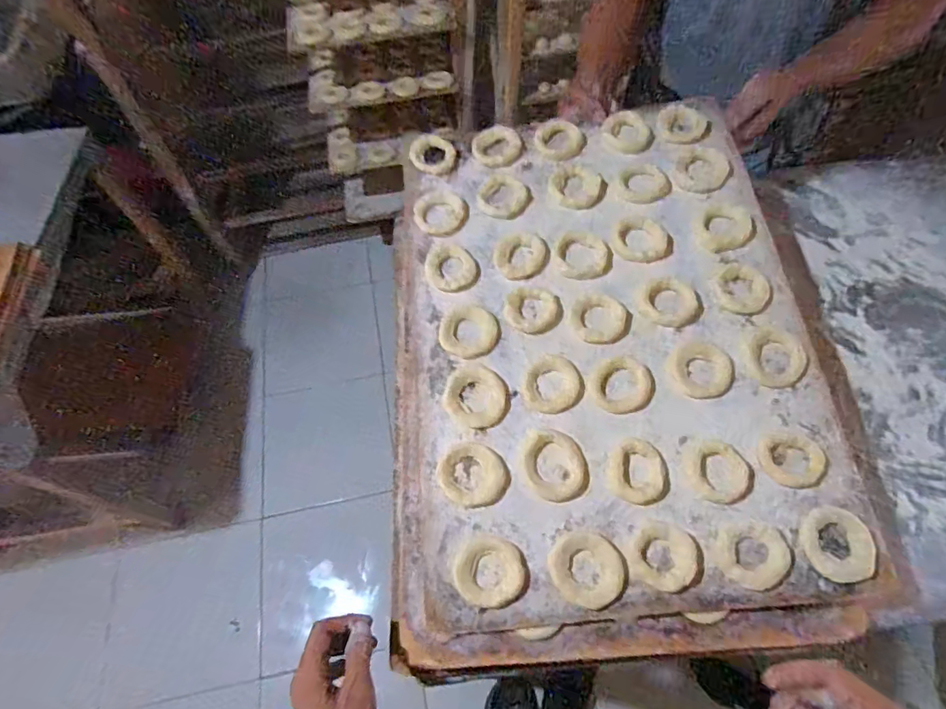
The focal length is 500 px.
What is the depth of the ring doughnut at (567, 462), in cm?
48.9
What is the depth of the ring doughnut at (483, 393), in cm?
52.3
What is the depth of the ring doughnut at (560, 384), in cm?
52.0
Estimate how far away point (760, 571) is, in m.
0.44
